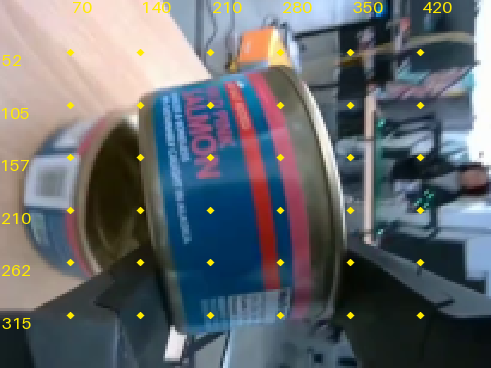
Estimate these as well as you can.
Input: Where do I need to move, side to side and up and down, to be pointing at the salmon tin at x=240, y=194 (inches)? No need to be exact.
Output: Shift 0 inches to the left and 1 inch up.
